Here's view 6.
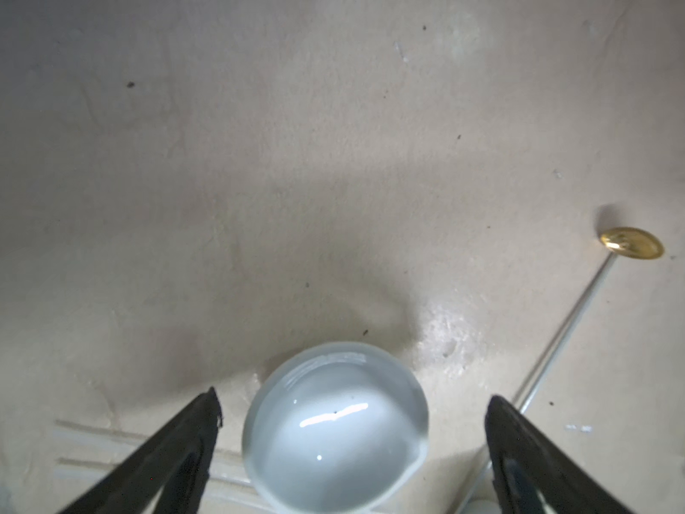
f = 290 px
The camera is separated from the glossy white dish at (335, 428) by 0.115 m.
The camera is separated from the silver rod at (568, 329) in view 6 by 0.129 m.
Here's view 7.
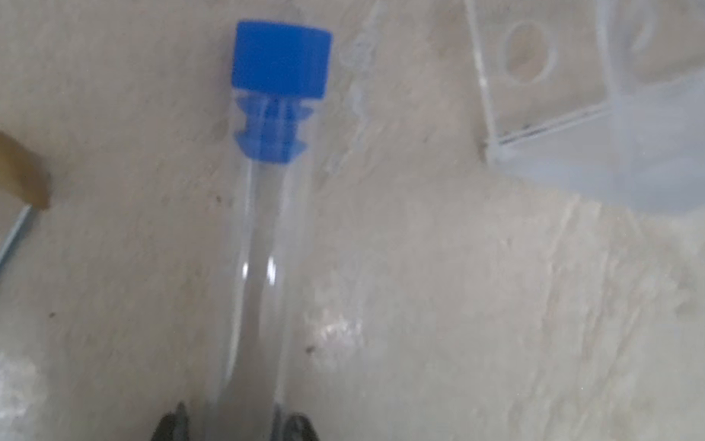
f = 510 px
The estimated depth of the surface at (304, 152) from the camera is 0.093 m.
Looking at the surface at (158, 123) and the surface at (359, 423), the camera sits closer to the surface at (158, 123).
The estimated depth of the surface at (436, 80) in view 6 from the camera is 0.106 m.
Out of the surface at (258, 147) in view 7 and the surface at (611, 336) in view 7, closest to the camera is the surface at (258, 147) in view 7.
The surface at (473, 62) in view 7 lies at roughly 0.100 m from the camera.
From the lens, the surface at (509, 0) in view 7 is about 0.099 m away.
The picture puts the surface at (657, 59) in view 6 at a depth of 0.112 m.
